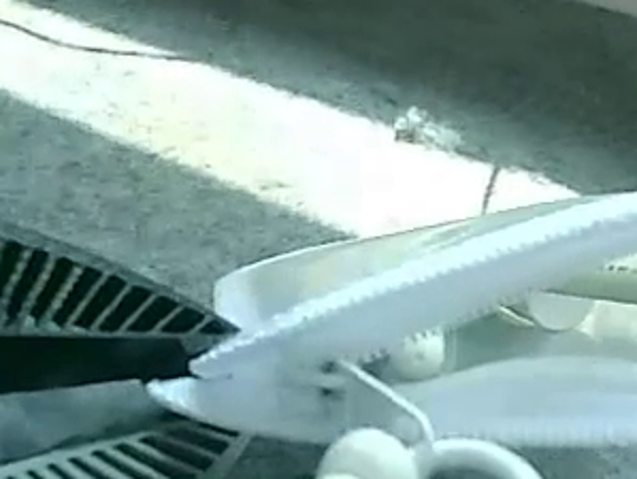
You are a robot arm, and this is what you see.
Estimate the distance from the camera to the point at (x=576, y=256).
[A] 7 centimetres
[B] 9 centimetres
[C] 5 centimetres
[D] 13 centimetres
D
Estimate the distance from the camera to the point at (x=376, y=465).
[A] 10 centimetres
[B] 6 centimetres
A
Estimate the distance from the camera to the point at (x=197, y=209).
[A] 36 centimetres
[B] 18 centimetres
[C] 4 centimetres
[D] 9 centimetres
A
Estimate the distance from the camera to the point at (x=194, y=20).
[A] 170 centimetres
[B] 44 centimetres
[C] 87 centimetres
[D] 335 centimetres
B
